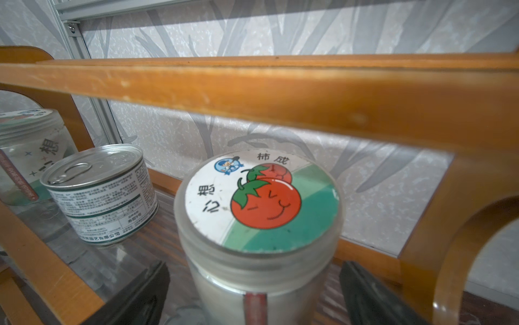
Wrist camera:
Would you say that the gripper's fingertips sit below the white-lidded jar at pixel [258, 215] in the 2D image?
Yes.
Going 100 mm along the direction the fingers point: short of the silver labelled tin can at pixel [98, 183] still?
no
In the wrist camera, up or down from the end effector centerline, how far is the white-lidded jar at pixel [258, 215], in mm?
Should be 34 mm up.
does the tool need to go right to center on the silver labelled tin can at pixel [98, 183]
no
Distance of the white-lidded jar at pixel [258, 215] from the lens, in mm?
78 mm or so.
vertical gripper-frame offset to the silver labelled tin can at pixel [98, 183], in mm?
9 mm up in the wrist view.
